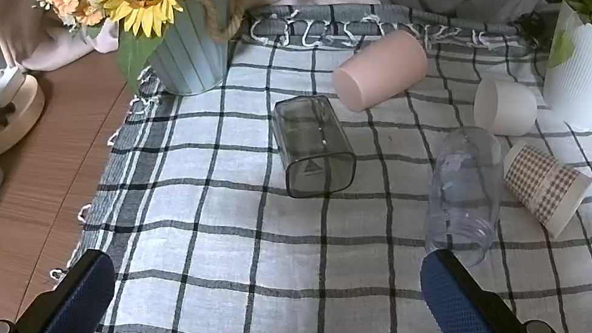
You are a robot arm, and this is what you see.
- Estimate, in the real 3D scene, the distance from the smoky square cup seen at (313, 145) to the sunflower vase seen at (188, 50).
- About 7.3 in, straight-line.
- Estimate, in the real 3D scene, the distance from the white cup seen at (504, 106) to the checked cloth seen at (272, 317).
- About 12.9 in, straight-line.
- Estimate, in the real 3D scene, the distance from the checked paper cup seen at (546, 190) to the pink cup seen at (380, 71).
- About 9.0 in, straight-line.
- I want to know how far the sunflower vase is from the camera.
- Roughly 16.9 in from the viewpoint.
